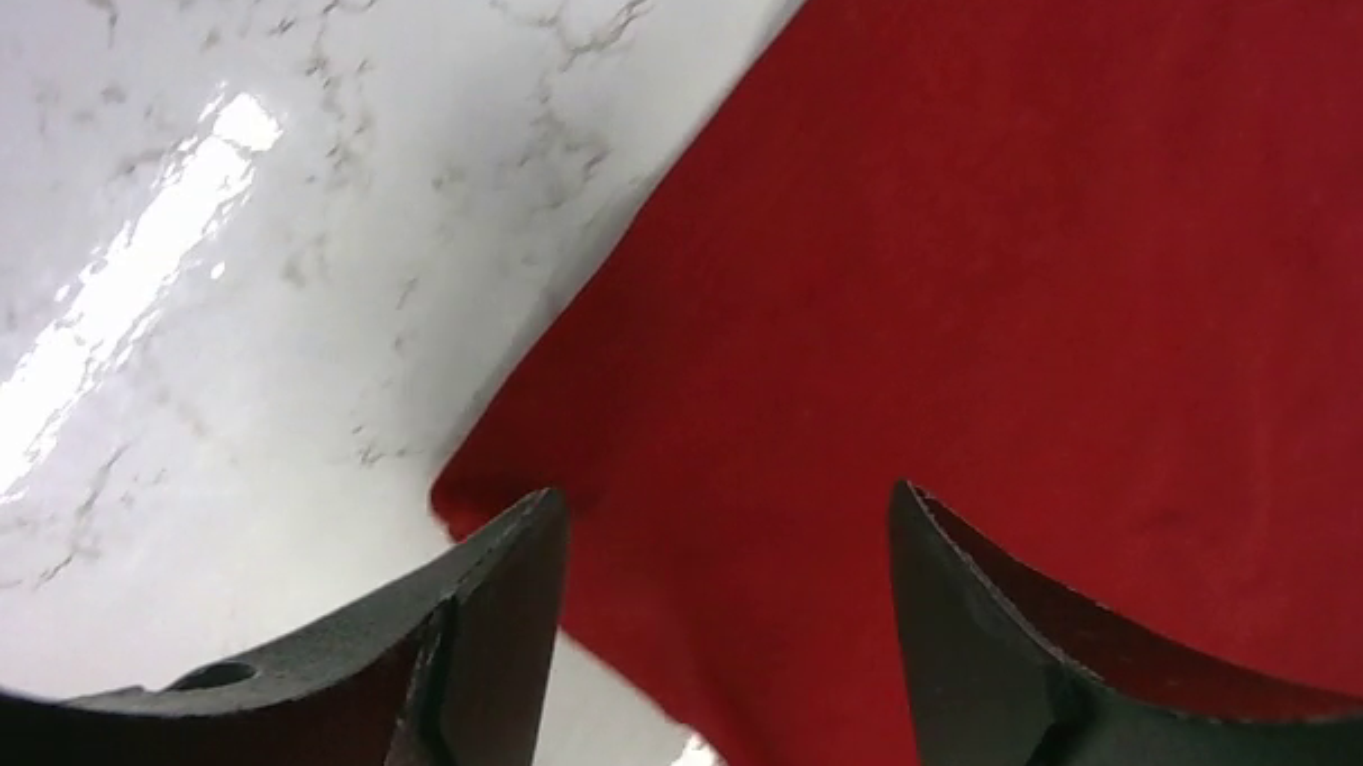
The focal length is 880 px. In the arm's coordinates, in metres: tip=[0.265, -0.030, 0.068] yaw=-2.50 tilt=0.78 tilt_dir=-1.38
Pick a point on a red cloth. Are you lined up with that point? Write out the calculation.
Red cloth: pixel (1056, 230)
Spot straight below the gripper: (623, 440)
Error right in the picture ≈ 0.118 m
Error up in the picture ≈ 0.046 m
Picture right, in the arm's axes = (cos(yaw), sin(yaw)) = (cos(-2.50), sin(-2.50)) = (-0.801, -0.598)
Picture up, in the arm's axes = (-sin(yaw), cos(yaw)) = (0.598, -0.801)
Move = error right × picture right + error up × picture up = 0.118 × (-0.801, -0.598) + 0.046 × (0.598, -0.801) = (-0.067, -0.107) m
New position = tip + move = (0.265, -0.030) + (-0.067, -0.107) = (0.198, -0.137) m
Length of the move = √((-0.067)² + (-0.107)²) = 0.126 m
Lined up (within 0.02 m)? 0.126 ≥ 0.02, so no
